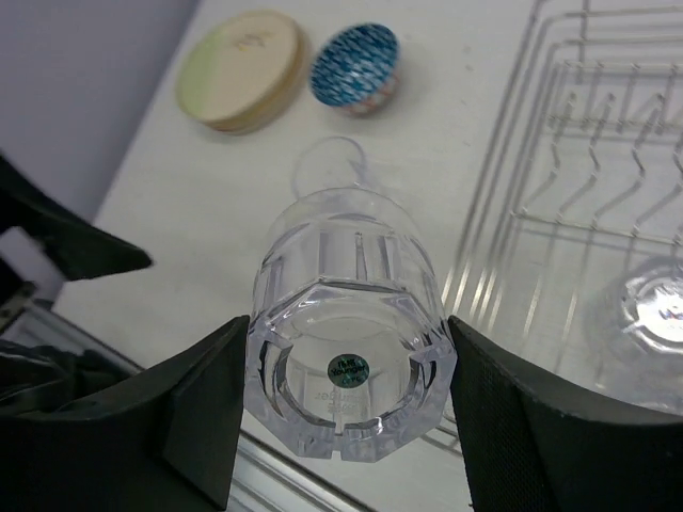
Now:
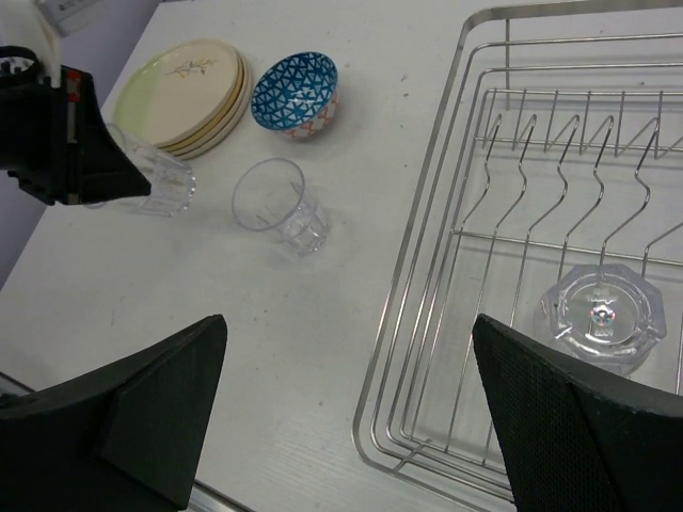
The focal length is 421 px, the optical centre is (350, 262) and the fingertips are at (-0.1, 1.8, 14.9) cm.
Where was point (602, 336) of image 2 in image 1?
[672, 333]
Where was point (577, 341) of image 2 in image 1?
[646, 336]
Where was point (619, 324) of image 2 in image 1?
out of view
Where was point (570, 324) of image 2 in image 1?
[638, 318]
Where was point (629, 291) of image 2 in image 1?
out of view
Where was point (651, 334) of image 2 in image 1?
out of view
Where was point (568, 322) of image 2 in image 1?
[636, 316]
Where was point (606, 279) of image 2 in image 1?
[681, 274]
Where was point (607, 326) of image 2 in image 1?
[678, 323]
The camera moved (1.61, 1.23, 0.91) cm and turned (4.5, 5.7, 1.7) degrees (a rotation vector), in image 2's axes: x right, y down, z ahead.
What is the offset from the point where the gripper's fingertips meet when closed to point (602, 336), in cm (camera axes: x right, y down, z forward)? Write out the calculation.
Same point in image 1: (672, 333)
Lens distortion: small
Corrected for the turn = (672, 333) rotated by (-4.5, -5.7, -1.7) degrees = (617, 353)
Disparity in y = 353 - 336 = 17 px
Pixels from centre = 353 - 262 = 91 px
Depth = (focal length · move down - pixels from centre · move ahead) / disparity = (421 · 1.23 - 91 · 0.91) / 17 = (517.83 - 82.81) / 17 = 435.02 / 17 = 25.6 cm
Right of the camera ≈ 15.5 cm
Down from the camera ≈ 4.6 cm
From the fingertips = (right, down, depth) - fingertips = (15.5, 4.6, 25.6) - (-0.1, 1.8, 14.9) = (15.6, 2.8, 10.7) cm
Between the fingers? no
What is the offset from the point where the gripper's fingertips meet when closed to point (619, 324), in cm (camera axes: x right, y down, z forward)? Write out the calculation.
Same point in image 1: out of view, so can't triangulate
Depth by eye ≈ 25.3 cm
Right of the camera ≈ 16.4 cm
Down from the camera ≈ 3.8 cm
From the fingertips = (right, down, depth) - fingertips = (16.4, 3.8, 25.3) - (-0.1, 1.8, 14.9) = (16.5, 2.0, 10.4) cm
Between the fingers? no
